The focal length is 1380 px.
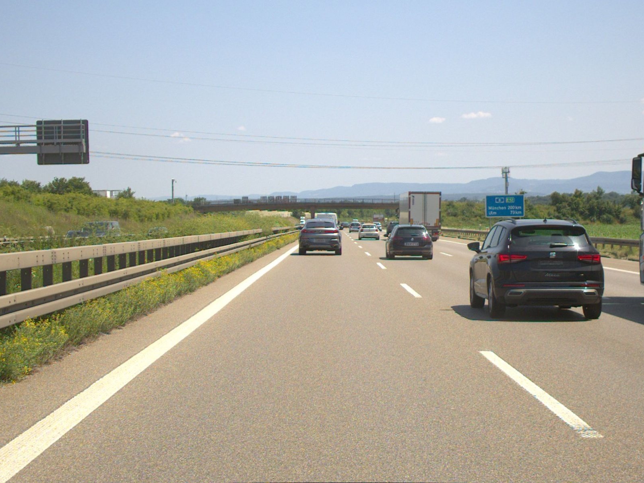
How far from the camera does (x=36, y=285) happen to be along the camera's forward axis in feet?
55.1

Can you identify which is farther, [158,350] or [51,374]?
[158,350]

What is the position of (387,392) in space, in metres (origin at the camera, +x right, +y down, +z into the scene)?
(0.60, 1.38, 12.63)

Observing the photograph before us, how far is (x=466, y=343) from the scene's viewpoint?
18054mm

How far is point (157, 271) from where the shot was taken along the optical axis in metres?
24.6

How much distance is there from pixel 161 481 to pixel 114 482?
0.28m

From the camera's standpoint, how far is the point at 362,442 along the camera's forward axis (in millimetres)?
9850

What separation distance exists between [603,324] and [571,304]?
88.6 inches

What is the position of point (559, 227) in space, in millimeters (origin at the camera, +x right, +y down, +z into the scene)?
(3531, -211, 20460)

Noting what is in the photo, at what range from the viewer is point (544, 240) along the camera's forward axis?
20.0 meters

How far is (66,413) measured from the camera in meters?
11.1

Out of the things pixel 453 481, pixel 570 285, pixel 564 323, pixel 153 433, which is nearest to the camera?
pixel 453 481

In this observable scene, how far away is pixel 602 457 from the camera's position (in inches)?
362

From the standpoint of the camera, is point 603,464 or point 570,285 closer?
point 603,464

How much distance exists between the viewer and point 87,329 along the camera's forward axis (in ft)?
54.7

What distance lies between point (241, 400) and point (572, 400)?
9.57 ft

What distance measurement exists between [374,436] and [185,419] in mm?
1693

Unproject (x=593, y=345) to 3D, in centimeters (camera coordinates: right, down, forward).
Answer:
(356, 135, 1807)

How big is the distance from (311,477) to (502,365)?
7134mm

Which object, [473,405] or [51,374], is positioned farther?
[51,374]

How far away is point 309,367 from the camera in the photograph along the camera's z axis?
588 inches

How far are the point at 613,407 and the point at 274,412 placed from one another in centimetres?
295

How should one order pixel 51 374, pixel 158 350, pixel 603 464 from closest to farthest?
1. pixel 603 464
2. pixel 51 374
3. pixel 158 350
